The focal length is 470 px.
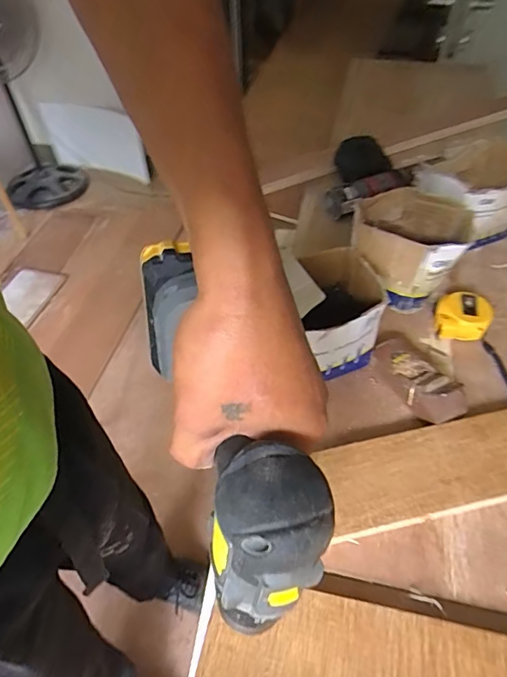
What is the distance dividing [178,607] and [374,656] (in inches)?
35.59

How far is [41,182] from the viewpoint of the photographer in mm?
2176

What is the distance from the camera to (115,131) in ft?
7.10

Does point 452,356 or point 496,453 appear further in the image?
point 452,356

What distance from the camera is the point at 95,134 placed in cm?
219.2

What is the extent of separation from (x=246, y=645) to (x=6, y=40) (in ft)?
7.24

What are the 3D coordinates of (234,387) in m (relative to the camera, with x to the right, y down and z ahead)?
(-0.009, 0.023, 0.219)

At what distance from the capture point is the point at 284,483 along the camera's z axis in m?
0.20

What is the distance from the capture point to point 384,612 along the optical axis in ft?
1.18

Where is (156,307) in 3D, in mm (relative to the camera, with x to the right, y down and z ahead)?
(-63, -20, 304)

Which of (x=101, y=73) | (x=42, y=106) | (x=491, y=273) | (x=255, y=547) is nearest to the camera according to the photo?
(x=255, y=547)

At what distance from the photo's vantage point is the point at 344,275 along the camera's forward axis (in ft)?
1.74

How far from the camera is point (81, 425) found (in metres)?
0.57

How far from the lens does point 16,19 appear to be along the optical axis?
174.0 centimetres

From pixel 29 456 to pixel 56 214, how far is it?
2.00 meters

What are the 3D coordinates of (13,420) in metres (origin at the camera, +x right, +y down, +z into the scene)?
(-0.167, 0.057, 0.326)

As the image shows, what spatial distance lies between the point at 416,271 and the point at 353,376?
14.1 cm

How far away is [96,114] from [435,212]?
1998mm

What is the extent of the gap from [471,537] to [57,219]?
208.5 cm

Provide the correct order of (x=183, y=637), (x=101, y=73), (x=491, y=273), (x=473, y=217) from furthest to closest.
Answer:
(x=101, y=73)
(x=183, y=637)
(x=491, y=273)
(x=473, y=217)

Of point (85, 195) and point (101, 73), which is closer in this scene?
point (101, 73)

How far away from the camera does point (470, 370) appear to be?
1.753ft

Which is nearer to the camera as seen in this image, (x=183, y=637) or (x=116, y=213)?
(x=183, y=637)
